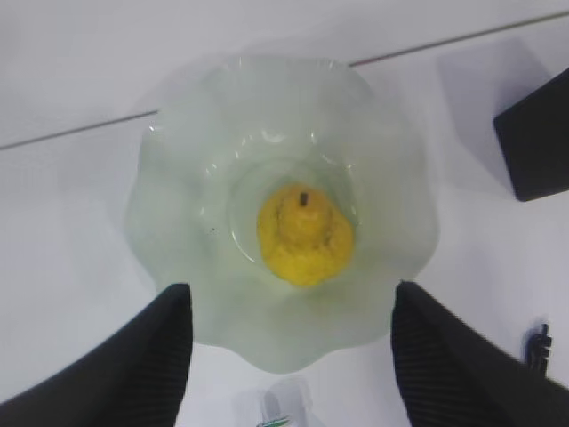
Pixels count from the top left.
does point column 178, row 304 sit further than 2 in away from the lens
Yes.
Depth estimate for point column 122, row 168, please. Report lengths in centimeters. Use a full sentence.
Looking through the camera, point column 122, row 168 is about 36 cm away.
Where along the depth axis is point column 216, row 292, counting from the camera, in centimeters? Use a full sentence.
Looking through the camera, point column 216, row 292 is about 33 cm away.
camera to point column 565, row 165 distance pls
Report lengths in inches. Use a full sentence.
The camera sees point column 565, row 165 at a depth of 12 in.
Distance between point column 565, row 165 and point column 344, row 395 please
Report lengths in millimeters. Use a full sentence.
In the real scene, point column 565, row 165 and point column 344, row 395 are separated by 229 mm, point to point.
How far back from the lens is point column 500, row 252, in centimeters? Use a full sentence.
Seen from the camera, point column 500, row 252 lies at a depth of 36 cm.
